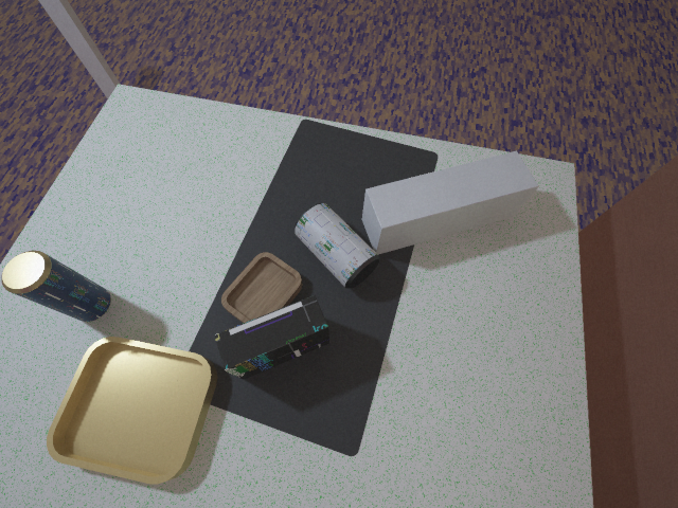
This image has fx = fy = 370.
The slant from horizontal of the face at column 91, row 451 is 1 degree.
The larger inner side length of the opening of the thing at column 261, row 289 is 0.088 meters.
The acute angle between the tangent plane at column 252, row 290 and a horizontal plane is 0 degrees.
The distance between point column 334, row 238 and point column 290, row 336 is 0.153 meters.
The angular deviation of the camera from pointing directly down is 25 degrees.
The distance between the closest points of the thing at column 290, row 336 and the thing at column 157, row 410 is 0.030 meters.
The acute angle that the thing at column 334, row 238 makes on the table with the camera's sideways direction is 49 degrees.
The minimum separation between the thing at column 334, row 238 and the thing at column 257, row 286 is 0.035 meters.
